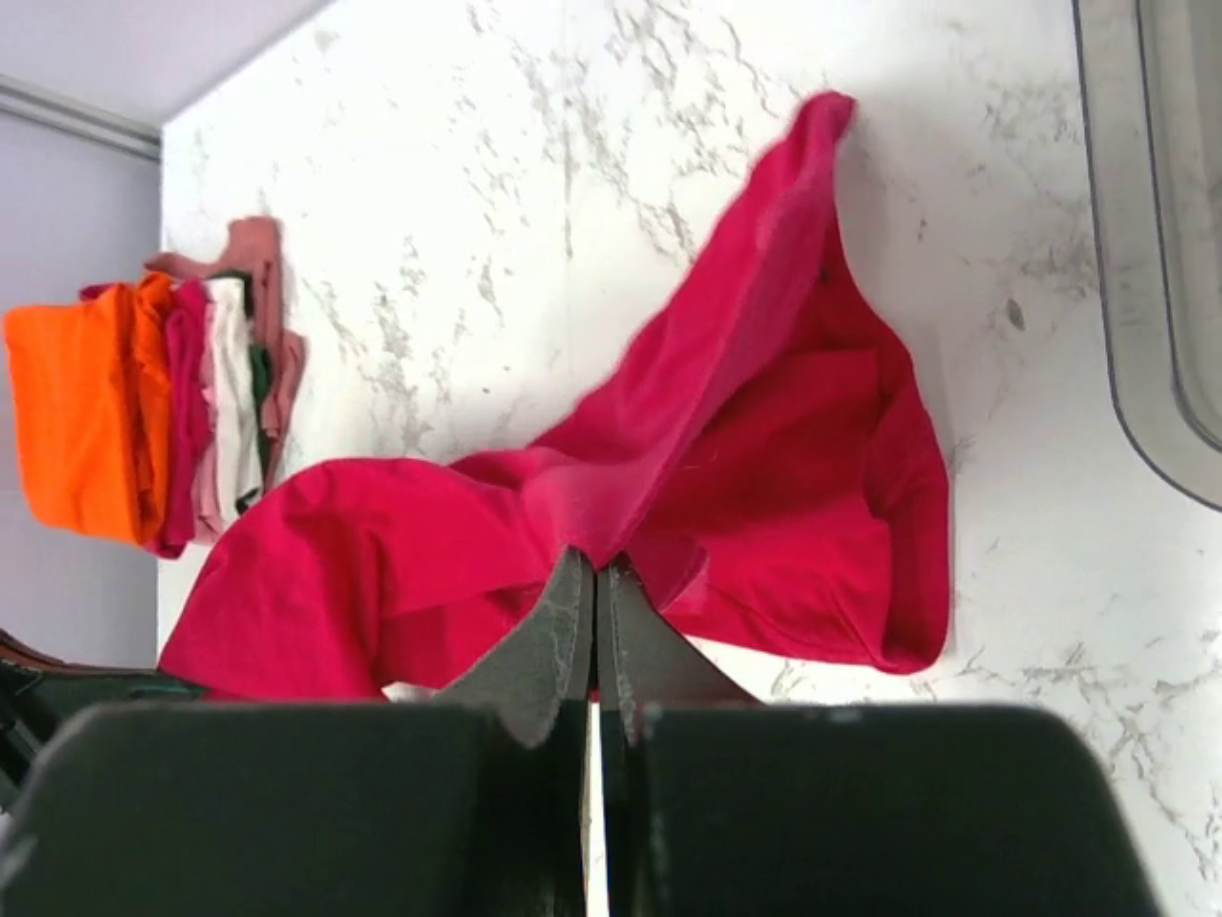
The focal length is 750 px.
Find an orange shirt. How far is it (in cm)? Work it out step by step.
Location: (86, 362)
Opposite edges: (83, 532), (88, 301)
Span in the image = sqrt((88 - 83)**2 + (532 - 301)**2) = 231 px
Physical span ~ 19.9 cm
Distance = focal length * physical span / span in the image = 750 * 19.9 / 231 = 64.6 cm
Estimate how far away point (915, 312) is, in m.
0.327
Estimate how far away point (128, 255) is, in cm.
82.9
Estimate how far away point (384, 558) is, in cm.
43.8
